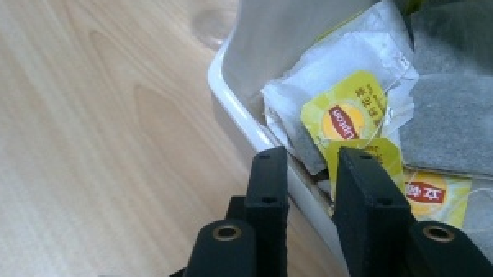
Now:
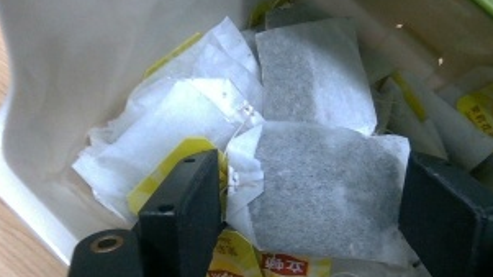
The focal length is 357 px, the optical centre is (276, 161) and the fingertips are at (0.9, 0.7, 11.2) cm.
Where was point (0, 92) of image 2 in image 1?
[175, 82]
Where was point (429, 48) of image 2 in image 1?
out of view
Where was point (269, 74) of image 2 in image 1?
[421, 41]
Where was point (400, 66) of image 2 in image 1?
out of view
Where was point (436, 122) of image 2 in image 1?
out of view
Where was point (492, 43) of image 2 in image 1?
out of view
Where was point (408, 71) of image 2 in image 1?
out of view
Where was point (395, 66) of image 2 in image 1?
out of view
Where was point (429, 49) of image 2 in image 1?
out of view
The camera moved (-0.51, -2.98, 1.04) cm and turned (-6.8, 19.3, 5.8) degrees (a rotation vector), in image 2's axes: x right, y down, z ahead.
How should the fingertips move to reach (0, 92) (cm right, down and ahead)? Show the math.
In image 1: (175, 82)
Lens distortion: small
Without the rotation = (175, 82) rotated by (6.8, -19.3, -5.8) degrees = (6, 37)
Disparity in y = 37 - 92 = -55 px
Pixels from centre = 37 - 161 = -124 px
Depth = (focal length × move down - pixels from centre × move ahead) / disparity = (357 × (-2.98) - (-124) × 1.04) / (-55) = (-1063.86 - (-128.96)) / (-55) = -934.9 / (-55) = 17.0 cm
Right of the camera = (x - centre x) × depth / focal length = (0 - 276) × 17.0 / 357 = -13.1 cm
Down from the camera = (y - centre y) × depth / focal length = (92 - 161) × 17.0 / 357 = -3.3 cm
From the fingertips = (right, down, depth) - fingertips = (-13.1, -3.3, 17.0) - (0.9, 0.7, 11.2) = (-14.0, -4.0, 5.8) cm
If I closed now, would that point be between the fingertips? no
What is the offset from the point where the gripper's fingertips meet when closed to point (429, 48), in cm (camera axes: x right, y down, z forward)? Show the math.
In image 1: out of view, so can't triangulate
Estimated depth ≈ 15.1 cm
Right of the camera = (x - centre x) × depth / focal length = (429 - 276) × 15.1 / 357 = 6.5 cm
Down from the camera = (y - centre y) × depth / focal length = (48 - 161) × 15.1 / 357 = -4.8 cm
From the fingertips = (right, down, depth) - fingertips = (6.5, -4.8, 15.1) - (0.9, 0.7, 11.2) = (5.6, -5.5, 3.9) cm
If I closed now, would that point be between the fingertips? no
